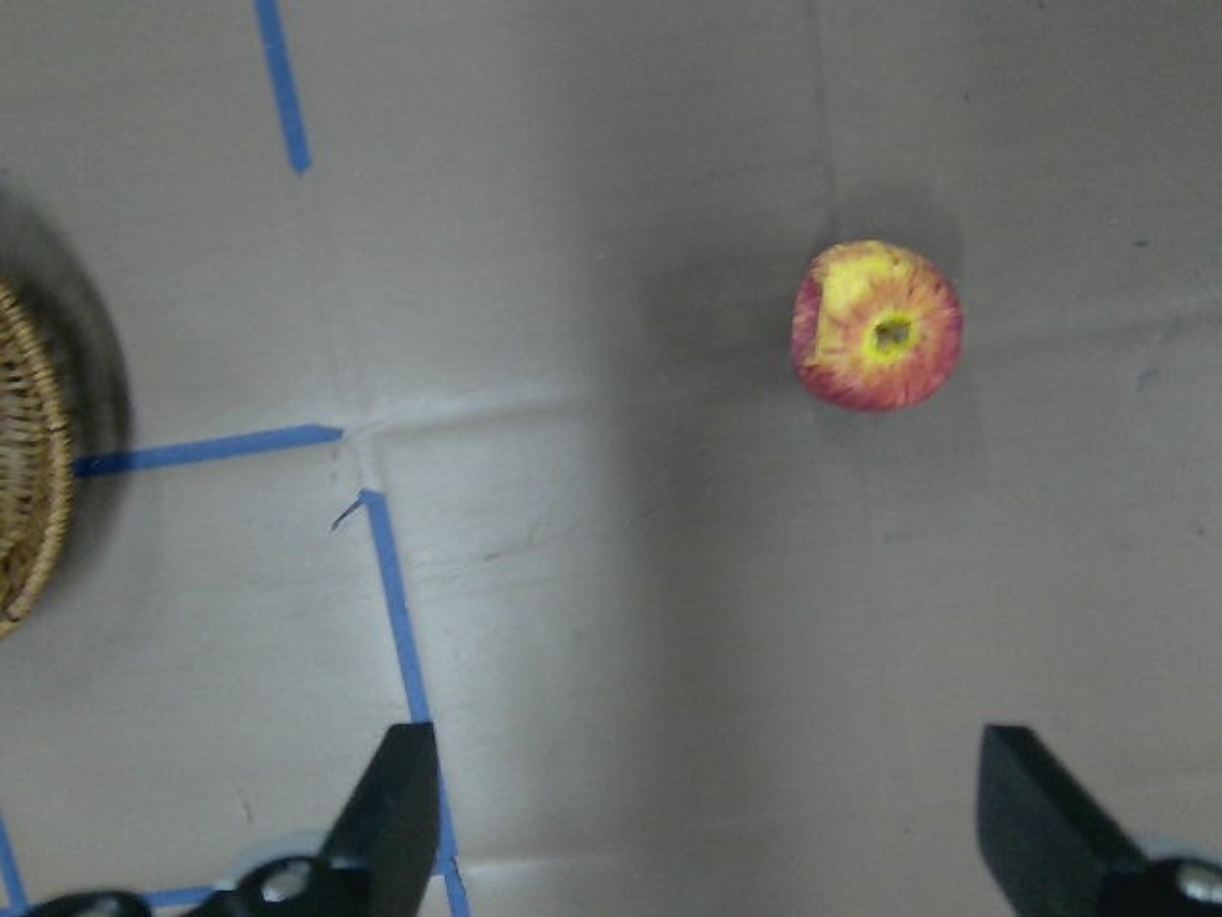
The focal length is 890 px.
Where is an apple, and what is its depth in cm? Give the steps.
Position in the image: (875, 314)
Edges: (793, 325), (961, 325)
Size in pixels = 961 − 793 = 168 px
Physical size ≈ 6.6 cm
Depth = focal length × physical size ÷ size in pixels = 890 × 6.6 ÷ 168 = 35.0 cm
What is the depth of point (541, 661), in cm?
45.2
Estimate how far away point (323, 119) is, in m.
0.40
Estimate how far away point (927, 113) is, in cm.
39.6
